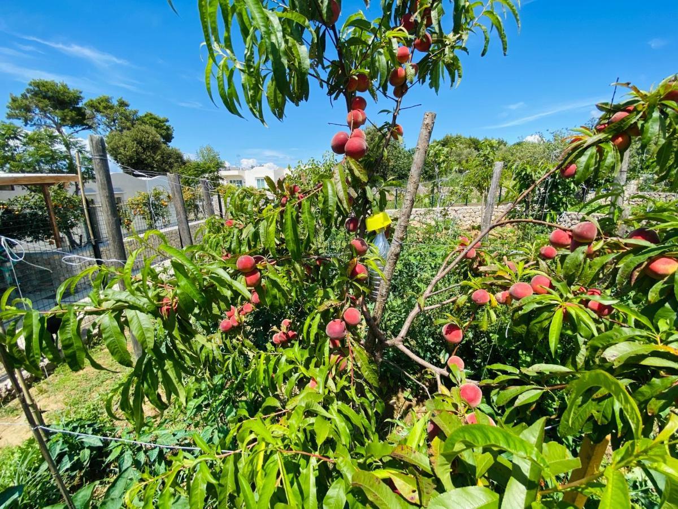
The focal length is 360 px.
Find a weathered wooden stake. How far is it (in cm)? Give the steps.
Position in the image: (109, 210)
Opposite edges: (94, 134), (138, 356)
Size in pixels = sqrt((138 - 94)^2 + (356 - 134)^2) = 226 px
Physical size: about 150.0 cm
Distance from the camera = focal length * physical size / size in pixels = 360 * 150.0 / 226 = 238.9 cm
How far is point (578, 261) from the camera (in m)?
1.066
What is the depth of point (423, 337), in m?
2.189
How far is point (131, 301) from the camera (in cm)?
94.0
